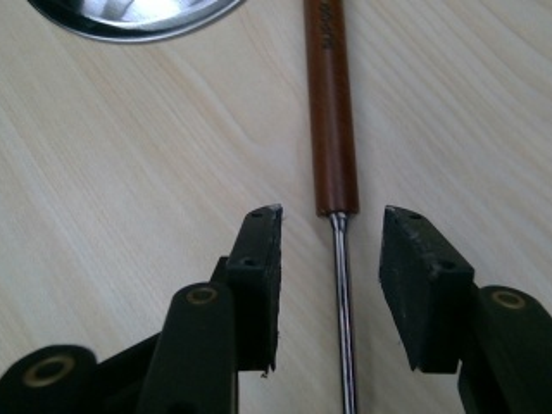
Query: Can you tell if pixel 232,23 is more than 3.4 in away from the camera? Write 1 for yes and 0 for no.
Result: 1
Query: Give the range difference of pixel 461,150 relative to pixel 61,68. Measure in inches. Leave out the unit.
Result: -1.1
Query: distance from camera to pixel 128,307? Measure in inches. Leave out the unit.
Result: 6.3
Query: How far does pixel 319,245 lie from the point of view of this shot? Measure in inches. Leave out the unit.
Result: 6.2
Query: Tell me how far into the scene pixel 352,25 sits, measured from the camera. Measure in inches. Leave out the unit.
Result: 6.8
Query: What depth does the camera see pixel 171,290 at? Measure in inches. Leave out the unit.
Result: 6.3
